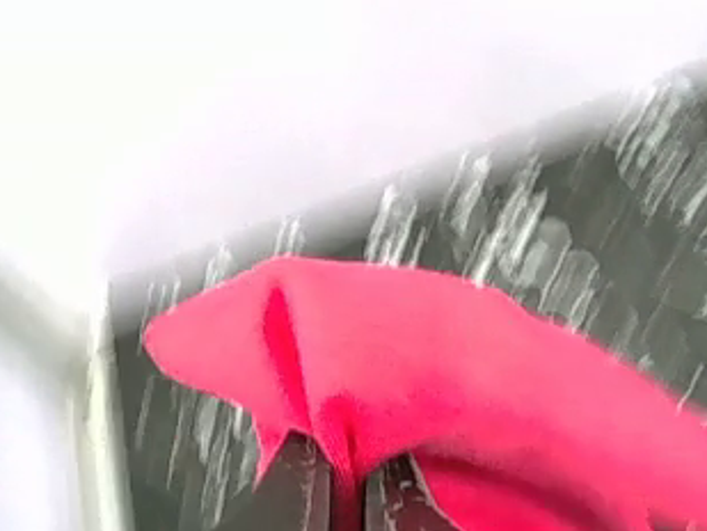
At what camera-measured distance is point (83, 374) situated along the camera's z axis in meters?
0.787

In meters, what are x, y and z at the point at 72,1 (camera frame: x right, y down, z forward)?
(-0.177, -0.166, 0.576)

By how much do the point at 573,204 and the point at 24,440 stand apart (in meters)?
0.474

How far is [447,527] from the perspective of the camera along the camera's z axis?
0.098 metres

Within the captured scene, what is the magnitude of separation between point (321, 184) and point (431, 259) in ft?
0.387

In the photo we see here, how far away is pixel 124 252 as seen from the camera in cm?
77.7

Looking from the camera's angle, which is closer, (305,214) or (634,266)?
(634,266)

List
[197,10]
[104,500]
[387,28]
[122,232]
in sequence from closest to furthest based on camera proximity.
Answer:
1. [197,10]
2. [387,28]
3. [104,500]
4. [122,232]

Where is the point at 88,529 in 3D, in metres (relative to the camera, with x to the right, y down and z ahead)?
(-0.209, 0.208, 0.690)

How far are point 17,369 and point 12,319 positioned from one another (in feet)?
0.150

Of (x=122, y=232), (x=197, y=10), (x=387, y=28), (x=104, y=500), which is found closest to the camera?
(x=197, y=10)

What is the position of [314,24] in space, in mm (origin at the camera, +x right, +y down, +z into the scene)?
(-27, -167, 637)

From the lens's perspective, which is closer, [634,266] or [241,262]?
[634,266]

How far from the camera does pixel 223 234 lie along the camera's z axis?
2.591ft

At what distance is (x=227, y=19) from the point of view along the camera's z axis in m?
0.616

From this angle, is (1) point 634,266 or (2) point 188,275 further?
(2) point 188,275

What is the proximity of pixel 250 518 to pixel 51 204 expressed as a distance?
65.6cm

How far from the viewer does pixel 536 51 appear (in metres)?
0.709

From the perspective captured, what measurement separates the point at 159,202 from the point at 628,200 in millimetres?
377

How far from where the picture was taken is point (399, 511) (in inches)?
4.12

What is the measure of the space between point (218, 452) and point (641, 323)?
335mm

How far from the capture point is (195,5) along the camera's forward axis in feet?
1.972

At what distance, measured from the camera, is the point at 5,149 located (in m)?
0.656
